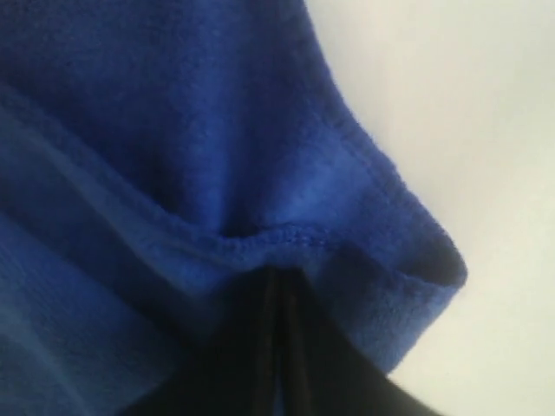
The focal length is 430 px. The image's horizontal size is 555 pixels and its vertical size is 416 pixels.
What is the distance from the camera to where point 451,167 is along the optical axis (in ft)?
0.331

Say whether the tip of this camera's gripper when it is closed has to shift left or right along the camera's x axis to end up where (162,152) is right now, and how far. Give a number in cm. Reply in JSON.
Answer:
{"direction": "left", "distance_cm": 2.6}

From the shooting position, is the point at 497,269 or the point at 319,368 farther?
the point at 497,269

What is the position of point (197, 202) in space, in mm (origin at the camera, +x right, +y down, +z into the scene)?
(-19, 3, 102)

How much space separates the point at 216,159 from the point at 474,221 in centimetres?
6.6

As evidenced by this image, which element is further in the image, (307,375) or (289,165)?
(289,165)

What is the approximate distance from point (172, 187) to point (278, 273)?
3.5 cm

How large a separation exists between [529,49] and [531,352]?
90 mm

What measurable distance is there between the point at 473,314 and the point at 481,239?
0.024 metres

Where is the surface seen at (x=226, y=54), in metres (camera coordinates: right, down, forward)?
(-0.011, -0.029, 0.093)

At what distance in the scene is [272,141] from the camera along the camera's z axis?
0.327 feet

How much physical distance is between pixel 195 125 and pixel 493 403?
12.8 cm

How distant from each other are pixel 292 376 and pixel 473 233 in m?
0.062

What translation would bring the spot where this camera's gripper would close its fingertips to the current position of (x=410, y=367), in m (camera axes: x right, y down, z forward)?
(0.040, 0.021, 0.008)

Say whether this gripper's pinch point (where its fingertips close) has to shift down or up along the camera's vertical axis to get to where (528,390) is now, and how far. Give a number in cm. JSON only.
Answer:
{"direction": "down", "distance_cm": 3.2}

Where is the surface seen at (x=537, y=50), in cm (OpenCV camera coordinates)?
(5.5, -2.9, 9.1)

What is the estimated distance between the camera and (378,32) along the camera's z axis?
8.7 centimetres

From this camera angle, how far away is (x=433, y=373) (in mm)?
129

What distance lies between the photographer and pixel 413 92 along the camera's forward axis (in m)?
0.092

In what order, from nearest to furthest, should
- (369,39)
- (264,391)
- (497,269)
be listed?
(264,391) → (369,39) → (497,269)

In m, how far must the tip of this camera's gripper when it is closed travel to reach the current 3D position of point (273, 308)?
0.025

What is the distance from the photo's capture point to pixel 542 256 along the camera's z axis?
114 mm

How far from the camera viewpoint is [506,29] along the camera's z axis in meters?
0.089

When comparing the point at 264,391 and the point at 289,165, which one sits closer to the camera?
the point at 264,391

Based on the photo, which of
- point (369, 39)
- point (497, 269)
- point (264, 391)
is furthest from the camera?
point (497, 269)

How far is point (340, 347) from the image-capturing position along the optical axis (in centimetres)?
8.0

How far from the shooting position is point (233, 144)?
0.329 feet
